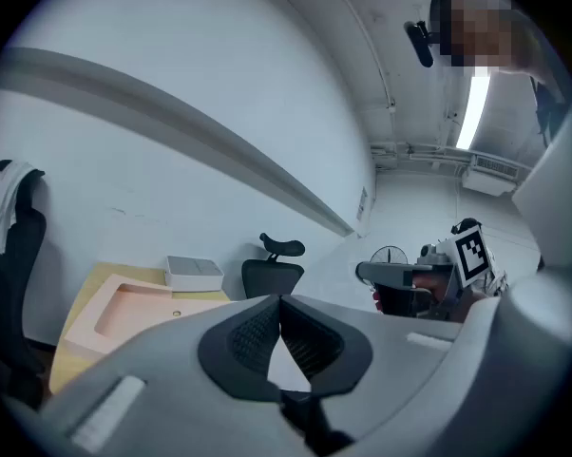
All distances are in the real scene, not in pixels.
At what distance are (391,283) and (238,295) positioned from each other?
110.8cm

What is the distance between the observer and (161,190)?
0.546 metres

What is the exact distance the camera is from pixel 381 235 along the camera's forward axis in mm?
2880

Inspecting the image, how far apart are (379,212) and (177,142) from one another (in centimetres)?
367.1

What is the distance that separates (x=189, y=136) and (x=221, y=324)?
0.868m

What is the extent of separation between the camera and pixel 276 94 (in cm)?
70.0

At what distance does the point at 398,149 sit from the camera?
2.242 meters

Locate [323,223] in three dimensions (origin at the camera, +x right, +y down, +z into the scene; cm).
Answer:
(47.3, -5.9, 177.1)

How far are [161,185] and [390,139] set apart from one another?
10.913ft

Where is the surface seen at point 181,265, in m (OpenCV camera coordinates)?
(-0.511, 0.185, 0.597)

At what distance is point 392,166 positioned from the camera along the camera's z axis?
9.112ft

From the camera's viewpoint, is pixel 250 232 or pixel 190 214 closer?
pixel 190 214

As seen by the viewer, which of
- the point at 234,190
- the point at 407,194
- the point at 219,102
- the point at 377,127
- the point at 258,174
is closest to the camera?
the point at 219,102

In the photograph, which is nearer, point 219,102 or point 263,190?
point 219,102

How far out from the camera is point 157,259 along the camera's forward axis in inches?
23.00

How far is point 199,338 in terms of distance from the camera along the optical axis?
0.153 ft

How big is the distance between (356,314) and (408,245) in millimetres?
3519

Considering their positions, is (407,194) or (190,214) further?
(407,194)

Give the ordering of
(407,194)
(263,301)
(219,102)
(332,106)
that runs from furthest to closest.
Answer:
1. (407,194)
2. (332,106)
3. (219,102)
4. (263,301)

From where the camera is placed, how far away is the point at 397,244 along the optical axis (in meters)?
2.628

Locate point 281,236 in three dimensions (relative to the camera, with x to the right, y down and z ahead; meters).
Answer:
(-0.037, 0.067, 1.249)

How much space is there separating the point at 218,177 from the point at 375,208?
11.275 feet

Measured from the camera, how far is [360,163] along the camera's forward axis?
2.068 m
